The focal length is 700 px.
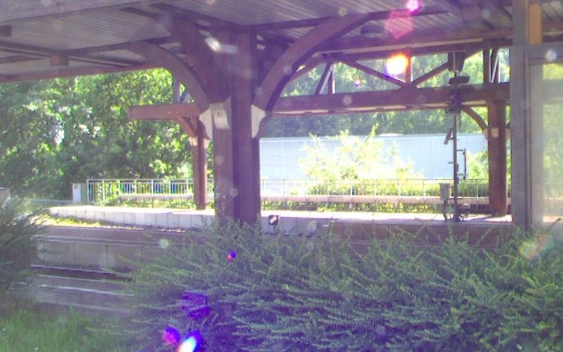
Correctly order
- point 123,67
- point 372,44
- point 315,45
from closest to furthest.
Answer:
point 315,45
point 372,44
point 123,67

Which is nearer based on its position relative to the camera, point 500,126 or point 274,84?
point 274,84

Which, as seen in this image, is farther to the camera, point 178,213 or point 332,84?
point 178,213

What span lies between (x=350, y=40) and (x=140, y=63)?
317 cm

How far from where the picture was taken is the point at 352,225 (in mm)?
18492

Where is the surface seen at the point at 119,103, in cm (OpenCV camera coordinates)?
(-761, -327, 3275)

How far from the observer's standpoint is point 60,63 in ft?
27.5

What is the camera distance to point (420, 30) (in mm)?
7392

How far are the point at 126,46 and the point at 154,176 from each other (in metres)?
24.1

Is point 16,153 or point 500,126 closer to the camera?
point 500,126

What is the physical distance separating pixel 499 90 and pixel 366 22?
12212 mm

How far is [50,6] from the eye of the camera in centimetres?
574

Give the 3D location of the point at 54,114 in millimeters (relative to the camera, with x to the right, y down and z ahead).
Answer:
(-11372, -2995, 35050)

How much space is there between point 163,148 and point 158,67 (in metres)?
21.3

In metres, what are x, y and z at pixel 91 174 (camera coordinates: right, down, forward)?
(-9.03, -0.09, 33.33)

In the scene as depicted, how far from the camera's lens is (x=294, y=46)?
687 centimetres

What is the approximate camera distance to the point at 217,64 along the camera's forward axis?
271 inches

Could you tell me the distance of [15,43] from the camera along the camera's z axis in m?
7.60

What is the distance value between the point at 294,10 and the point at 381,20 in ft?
3.44

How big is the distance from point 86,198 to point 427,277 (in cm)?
2233

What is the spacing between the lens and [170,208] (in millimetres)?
25455

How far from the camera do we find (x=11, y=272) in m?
6.11

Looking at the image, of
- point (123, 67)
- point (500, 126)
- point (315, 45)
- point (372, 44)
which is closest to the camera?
point (315, 45)
